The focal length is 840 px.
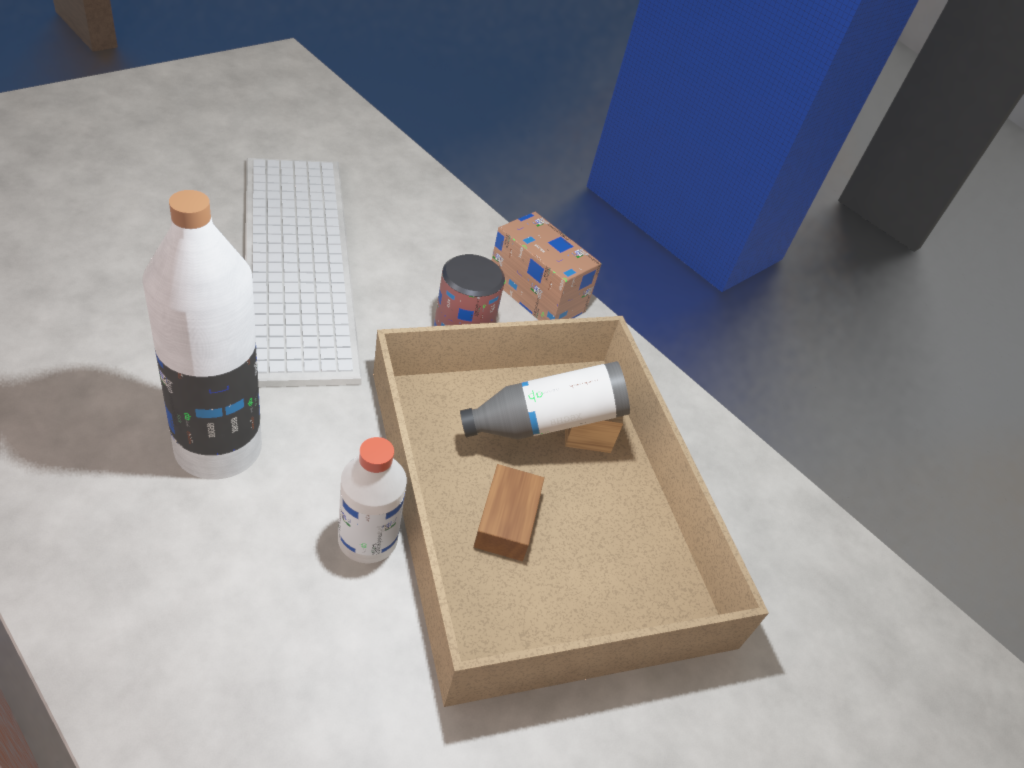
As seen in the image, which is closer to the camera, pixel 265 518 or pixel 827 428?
pixel 265 518

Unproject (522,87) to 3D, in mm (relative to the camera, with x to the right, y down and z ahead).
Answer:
(35, -988, 2812)

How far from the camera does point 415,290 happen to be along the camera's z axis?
1107mm

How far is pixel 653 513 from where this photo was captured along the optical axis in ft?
3.039

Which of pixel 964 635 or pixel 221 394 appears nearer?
pixel 221 394

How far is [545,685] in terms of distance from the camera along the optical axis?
0.770 m

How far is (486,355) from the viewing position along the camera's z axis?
1.010 m

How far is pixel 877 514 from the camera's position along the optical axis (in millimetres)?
1819

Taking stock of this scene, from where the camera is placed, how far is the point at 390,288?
1101 mm

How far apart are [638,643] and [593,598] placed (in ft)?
0.315

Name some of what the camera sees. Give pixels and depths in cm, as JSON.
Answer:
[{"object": "can", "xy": [469, 291], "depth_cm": 95.9}]

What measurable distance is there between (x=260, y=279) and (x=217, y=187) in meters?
0.221

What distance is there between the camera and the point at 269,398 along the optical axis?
0.943 metres

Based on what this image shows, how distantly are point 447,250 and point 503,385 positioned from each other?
0.848ft

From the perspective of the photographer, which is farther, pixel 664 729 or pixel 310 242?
pixel 310 242

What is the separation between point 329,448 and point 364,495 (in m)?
0.175

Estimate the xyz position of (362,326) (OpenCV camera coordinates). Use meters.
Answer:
(-0.185, -0.071, 1.045)

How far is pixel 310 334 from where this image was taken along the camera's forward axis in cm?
99.6
